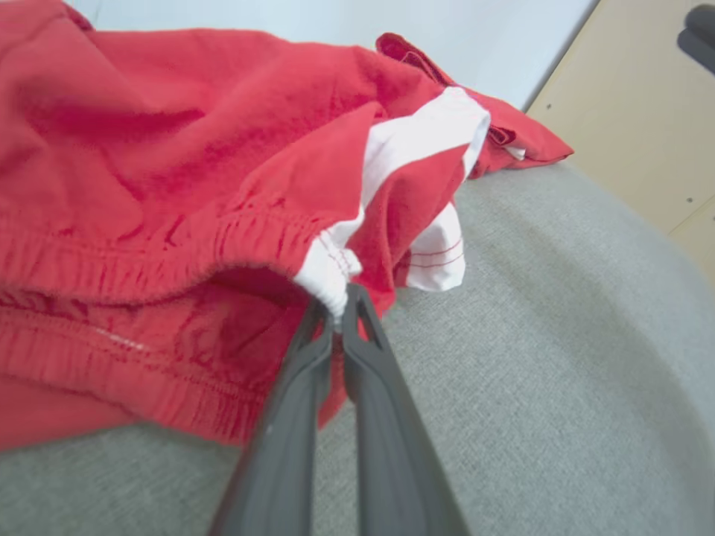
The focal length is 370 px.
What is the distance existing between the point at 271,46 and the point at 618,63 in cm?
136.2

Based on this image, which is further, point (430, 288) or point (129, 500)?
point (430, 288)

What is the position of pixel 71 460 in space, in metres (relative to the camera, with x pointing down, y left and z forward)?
(0.051, 0.076, 0.085)

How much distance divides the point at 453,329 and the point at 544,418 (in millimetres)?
56

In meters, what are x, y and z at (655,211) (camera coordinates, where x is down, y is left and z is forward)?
(-0.176, -0.920, 1.133)

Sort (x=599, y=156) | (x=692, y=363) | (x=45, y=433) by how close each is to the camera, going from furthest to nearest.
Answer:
(x=599, y=156) → (x=692, y=363) → (x=45, y=433)

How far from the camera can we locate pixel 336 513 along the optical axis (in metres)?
0.103

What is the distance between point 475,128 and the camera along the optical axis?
0.137 metres

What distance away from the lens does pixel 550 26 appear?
1021mm

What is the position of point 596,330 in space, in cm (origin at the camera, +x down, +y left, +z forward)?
(3.9, -14.8, 22.6)

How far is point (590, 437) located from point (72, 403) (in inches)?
8.12

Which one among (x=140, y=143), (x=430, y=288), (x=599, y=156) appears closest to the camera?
(x=140, y=143)

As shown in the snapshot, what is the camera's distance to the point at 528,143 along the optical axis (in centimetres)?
32.6

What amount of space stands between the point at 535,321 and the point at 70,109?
22.7 cm

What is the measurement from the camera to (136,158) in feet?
0.378

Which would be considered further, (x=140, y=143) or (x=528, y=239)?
(x=528, y=239)

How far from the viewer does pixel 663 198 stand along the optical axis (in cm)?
111.4

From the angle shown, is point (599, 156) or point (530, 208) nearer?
point (530, 208)

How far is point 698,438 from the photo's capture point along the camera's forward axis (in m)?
0.203

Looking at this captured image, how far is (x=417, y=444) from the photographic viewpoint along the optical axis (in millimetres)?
60

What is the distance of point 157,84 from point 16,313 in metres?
0.092

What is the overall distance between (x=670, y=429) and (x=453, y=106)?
8.36 inches

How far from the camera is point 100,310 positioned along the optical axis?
0.092m
